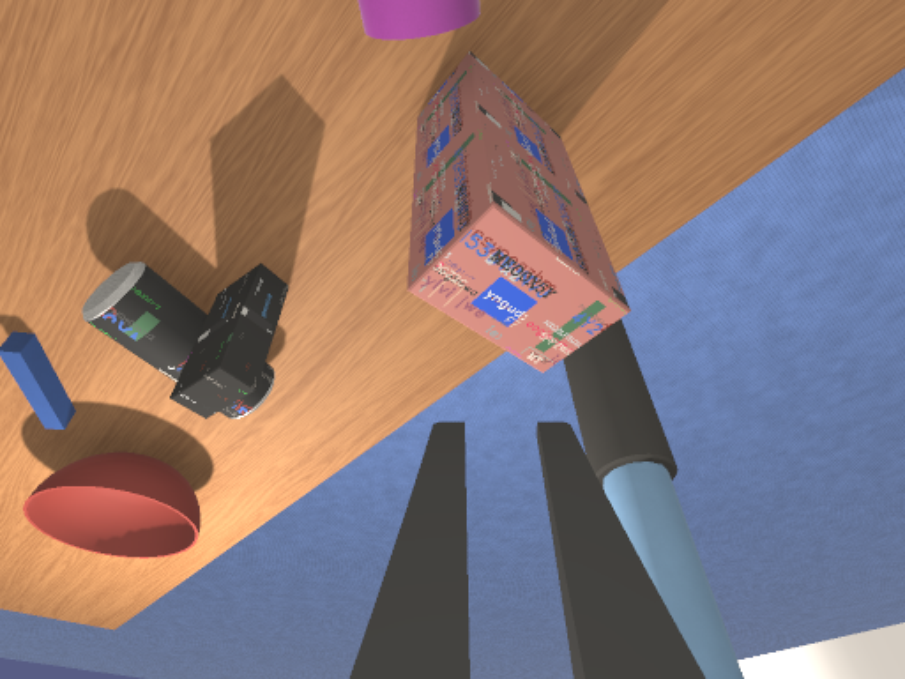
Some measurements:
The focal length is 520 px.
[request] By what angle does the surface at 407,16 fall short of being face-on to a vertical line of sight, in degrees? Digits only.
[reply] 9
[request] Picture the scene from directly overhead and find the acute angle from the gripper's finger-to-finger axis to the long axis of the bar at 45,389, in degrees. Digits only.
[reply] 79
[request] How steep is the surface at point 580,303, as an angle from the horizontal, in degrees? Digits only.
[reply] 0
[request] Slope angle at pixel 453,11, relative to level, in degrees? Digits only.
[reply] 34
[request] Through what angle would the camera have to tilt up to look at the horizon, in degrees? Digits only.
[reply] 45
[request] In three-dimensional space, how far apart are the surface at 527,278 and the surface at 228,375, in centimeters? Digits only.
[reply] 20
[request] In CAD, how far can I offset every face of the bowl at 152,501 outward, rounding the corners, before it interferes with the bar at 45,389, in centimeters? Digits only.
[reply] 4
